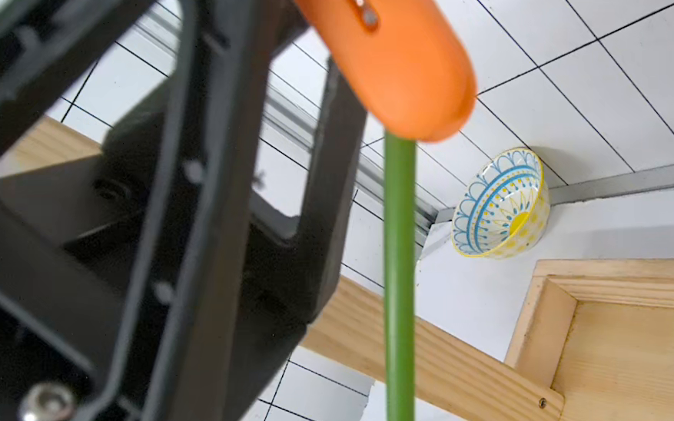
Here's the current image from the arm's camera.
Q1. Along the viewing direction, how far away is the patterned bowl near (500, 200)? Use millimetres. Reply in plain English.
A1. 544 millimetres from the camera.

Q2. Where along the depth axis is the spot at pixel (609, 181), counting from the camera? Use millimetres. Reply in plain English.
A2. That's 477 millimetres.

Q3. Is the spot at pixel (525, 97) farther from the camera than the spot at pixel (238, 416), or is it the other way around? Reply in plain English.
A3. The farther one is the spot at pixel (525, 97).

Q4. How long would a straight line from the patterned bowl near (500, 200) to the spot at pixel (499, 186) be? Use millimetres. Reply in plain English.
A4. Roughly 15 millimetres in a straight line.

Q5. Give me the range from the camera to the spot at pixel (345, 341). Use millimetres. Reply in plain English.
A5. I'd estimate 314 millimetres.

